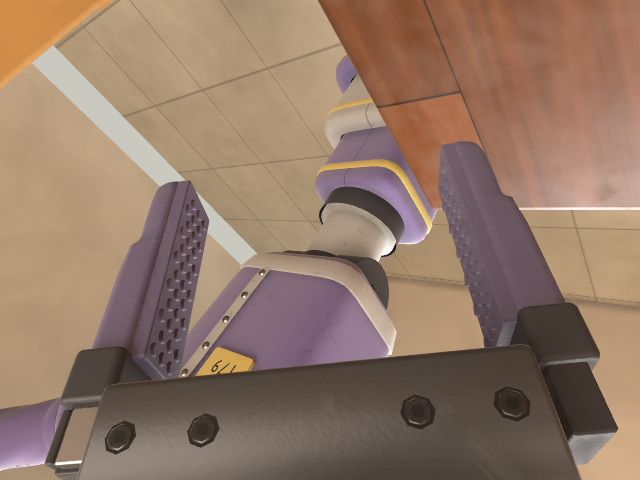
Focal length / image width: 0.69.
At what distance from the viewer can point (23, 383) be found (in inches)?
96.53

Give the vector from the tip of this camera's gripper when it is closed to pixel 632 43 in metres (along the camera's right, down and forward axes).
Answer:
(0.192, -0.104, 0.146)

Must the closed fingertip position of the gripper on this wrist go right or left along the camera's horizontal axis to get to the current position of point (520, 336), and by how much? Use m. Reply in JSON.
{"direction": "right", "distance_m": 0.038}

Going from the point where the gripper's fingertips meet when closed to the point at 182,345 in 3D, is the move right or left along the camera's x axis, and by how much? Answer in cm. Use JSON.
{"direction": "left", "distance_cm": 3.2}

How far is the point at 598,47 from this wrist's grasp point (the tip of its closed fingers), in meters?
0.26

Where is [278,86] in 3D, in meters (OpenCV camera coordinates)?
(-0.151, -0.558, 1.635)

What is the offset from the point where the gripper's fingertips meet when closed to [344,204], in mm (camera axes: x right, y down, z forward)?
(33, -31, 468)

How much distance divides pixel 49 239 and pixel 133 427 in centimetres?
285.8

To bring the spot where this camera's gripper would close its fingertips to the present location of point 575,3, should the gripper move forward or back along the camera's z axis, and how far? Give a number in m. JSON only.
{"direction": "forward", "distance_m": 0.143}

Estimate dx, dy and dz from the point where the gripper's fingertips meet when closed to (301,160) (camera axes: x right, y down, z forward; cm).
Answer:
(-7.9, -32.8, 181.7)

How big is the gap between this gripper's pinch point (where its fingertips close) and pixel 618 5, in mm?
251

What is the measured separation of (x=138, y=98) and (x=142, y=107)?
5.9 cm

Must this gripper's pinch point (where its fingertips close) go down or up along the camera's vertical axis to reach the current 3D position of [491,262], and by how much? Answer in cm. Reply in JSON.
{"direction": "down", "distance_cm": 2.1}

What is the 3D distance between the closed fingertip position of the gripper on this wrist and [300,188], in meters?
2.02

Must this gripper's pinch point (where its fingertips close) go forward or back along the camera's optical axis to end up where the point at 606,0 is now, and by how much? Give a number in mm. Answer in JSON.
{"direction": "forward", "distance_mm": 134}

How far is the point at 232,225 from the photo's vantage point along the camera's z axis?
2.92 m

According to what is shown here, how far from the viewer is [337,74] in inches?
29.86

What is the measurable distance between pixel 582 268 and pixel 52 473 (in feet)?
9.63

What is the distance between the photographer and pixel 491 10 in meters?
0.30

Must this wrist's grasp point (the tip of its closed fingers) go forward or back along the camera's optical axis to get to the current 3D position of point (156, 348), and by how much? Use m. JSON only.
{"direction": "back", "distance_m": 0.036}
